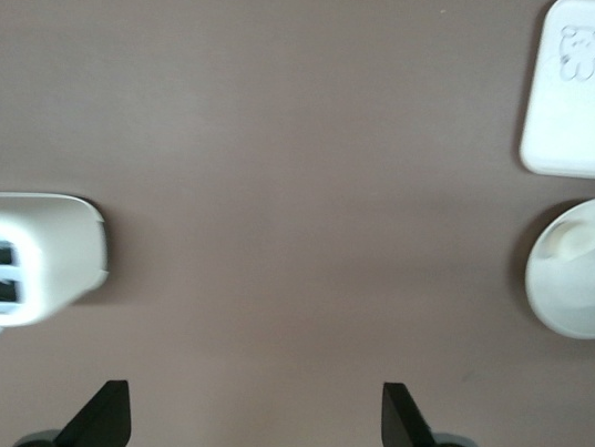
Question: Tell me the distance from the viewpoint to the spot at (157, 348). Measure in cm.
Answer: 62.6 centimetres

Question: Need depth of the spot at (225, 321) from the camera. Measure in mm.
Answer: 621 millimetres

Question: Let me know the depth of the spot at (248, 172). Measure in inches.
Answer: 23.1 inches

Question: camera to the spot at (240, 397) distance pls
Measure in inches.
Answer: 25.3 inches

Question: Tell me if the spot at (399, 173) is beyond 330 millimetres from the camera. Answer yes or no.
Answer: Yes

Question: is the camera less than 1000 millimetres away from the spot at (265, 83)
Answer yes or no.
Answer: Yes

